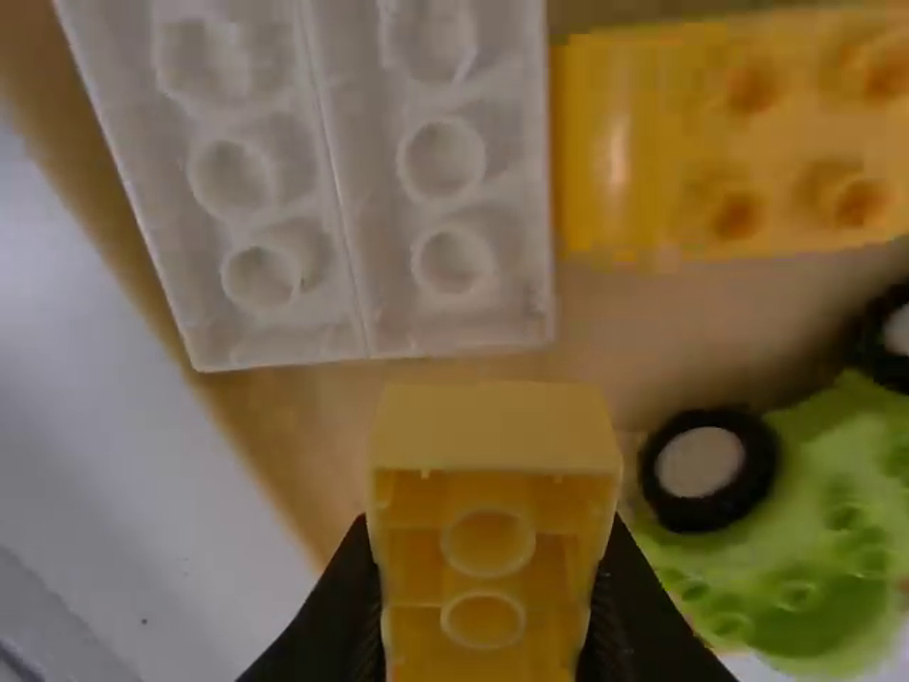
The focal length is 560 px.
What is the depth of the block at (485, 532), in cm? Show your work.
Real size ~ 3.1 cm
Endpoints: (369, 532), (608, 532)
Size in pixels = 608 - 369 = 239 px
Depth = focal length * real size / size in pixels = 560 * 3.1 / 239 = 7.3 cm
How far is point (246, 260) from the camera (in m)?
0.095
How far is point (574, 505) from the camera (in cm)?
6.9
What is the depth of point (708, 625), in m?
0.127
